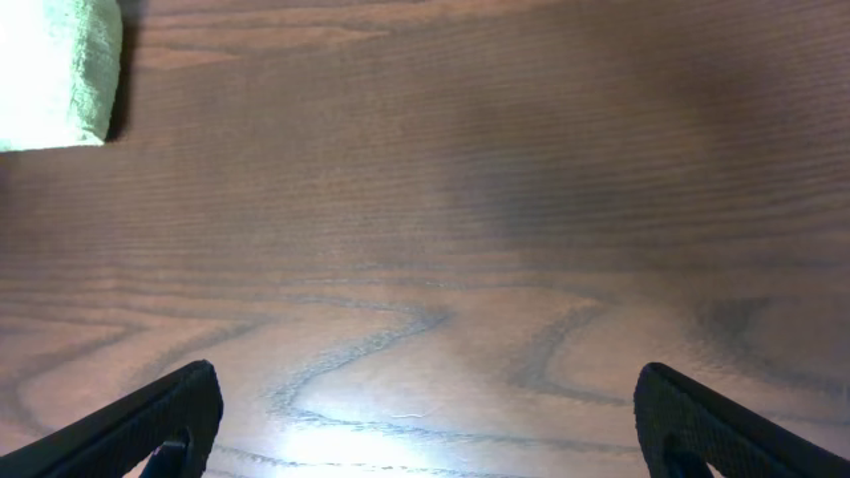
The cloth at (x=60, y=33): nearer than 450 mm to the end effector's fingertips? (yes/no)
yes
